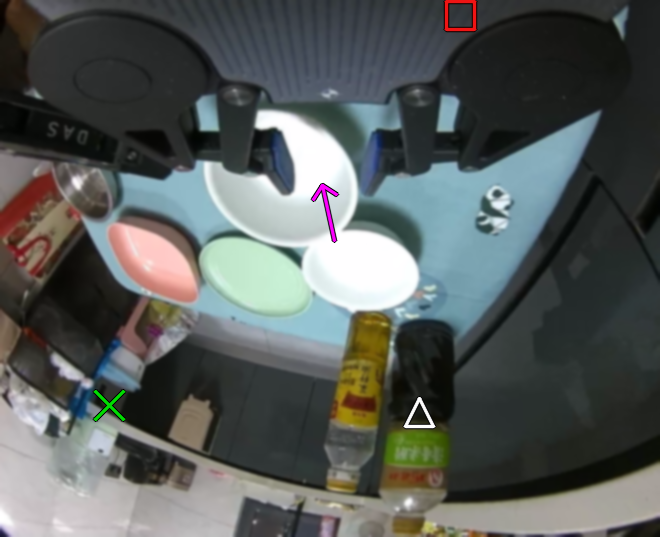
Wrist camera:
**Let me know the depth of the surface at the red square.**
3.6 cm.

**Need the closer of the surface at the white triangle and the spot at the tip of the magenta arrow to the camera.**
The spot at the tip of the magenta arrow.

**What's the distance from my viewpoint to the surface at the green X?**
128.0 cm.

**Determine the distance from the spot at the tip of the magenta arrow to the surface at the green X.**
184.7 cm.

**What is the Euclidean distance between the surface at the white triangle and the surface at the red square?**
34.6 cm.

